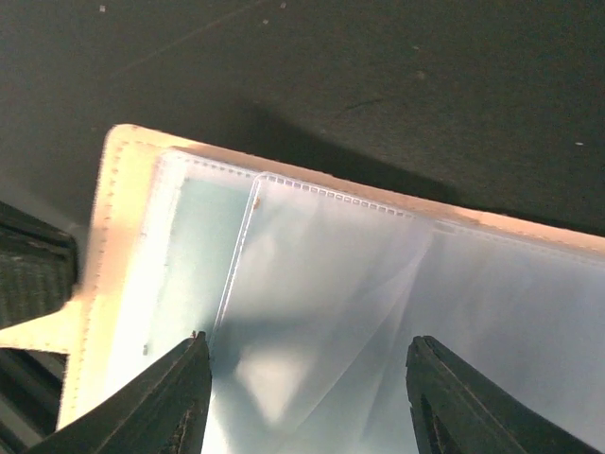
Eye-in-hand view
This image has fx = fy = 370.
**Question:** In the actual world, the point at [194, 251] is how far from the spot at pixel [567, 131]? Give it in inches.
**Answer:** The segment joining the point at [194, 251] and the spot at pixel [567, 131] has a length of 4.0 in.

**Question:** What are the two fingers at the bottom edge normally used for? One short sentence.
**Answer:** They are used to grasp and hold objects.

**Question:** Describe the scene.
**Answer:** An open, shallow tan container holds pale, whitish-blue thin sheets or sleeves and sits on a dark, speckled surface. Two black gripper fingers reach in from the bottom edge, and another dark object is at the left edge.

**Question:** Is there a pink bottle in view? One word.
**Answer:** No

